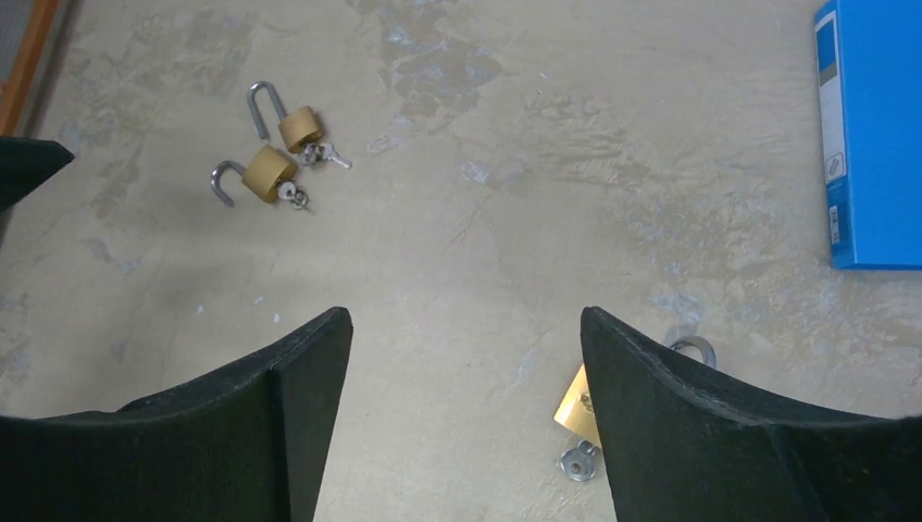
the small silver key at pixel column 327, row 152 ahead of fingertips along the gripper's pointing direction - 22 centimetres.
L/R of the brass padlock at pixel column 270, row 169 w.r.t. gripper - Left.
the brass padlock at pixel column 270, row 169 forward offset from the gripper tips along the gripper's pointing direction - 20 centimetres.
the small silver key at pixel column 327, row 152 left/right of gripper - Left.
